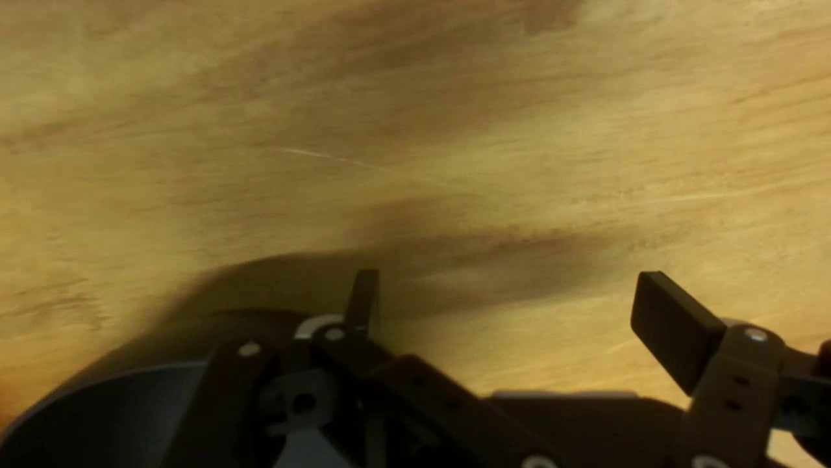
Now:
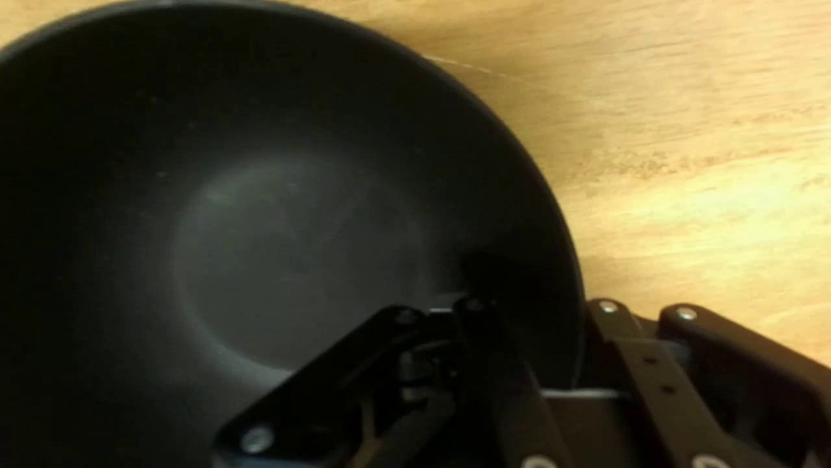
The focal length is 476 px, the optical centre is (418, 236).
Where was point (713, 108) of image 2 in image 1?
[555, 191]
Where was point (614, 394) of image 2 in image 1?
on the gripper
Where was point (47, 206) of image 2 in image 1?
out of view
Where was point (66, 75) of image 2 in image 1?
out of view
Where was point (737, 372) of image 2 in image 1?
on the gripper
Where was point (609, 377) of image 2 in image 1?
on the gripper
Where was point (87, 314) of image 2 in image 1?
out of view
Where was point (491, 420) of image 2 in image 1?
on the gripper
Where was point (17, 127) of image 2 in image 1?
out of view
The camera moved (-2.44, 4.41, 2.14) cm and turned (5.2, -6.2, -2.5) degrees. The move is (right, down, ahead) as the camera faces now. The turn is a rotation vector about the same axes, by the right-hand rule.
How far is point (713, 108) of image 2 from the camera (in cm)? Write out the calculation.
Same point in image 1: (555, 191)
Lens distortion: small
Without the rotation = (555, 191) rotated by (-5.2, 6.2, 2.5) degrees = (613, 241)
Disparity in y = 241 - 108 = 133 px
Pixels from centre = 241 - 236 = 5 px
Depth = (focal length × move down - pixels from centre × move ahead) / disparity = (476 × 4.41 - 5 × 2.14) / 133 = (2099.16 - 10.7) / 133 = 2088.46 / 133 = 15.7 cm
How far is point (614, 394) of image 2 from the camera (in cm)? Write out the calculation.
Same point in image 1: it moves with the camera, so can't triangulate
Estimated depth ≈ 9.3 cm
